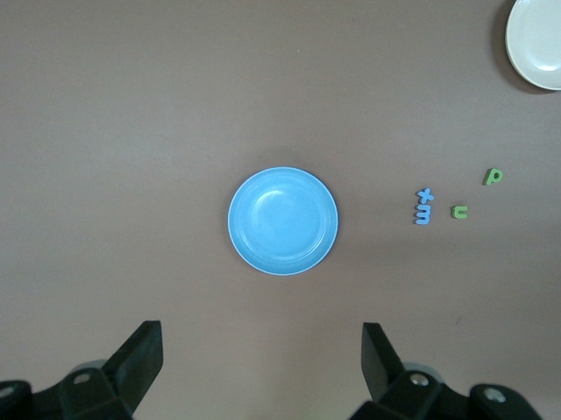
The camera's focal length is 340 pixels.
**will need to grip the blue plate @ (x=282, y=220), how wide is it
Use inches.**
7.9

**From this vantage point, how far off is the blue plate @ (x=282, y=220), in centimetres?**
63.6

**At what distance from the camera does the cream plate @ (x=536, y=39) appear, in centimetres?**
58.5

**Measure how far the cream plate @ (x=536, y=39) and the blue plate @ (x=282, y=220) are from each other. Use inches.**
21.4

